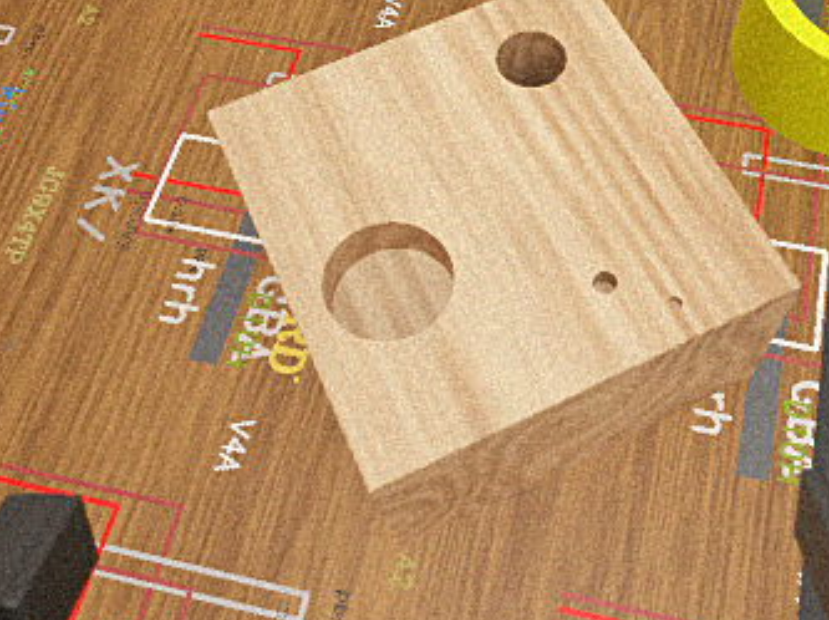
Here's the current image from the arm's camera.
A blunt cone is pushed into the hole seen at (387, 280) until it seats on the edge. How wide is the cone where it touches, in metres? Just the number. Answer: 0.036
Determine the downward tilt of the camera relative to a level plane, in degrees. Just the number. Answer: 65
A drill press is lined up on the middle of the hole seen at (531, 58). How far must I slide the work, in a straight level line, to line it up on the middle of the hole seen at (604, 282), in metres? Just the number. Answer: 0.078
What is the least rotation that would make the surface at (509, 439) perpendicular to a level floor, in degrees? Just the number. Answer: 1
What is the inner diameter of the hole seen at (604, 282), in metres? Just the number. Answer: 0.007
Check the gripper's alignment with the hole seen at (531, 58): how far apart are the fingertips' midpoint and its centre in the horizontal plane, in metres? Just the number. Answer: 0.167
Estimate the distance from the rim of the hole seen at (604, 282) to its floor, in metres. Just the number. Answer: 0.007
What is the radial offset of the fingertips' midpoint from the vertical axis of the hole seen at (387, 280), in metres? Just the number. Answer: 0.096
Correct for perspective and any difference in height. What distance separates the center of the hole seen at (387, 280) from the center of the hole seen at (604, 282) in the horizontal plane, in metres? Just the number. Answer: 0.059
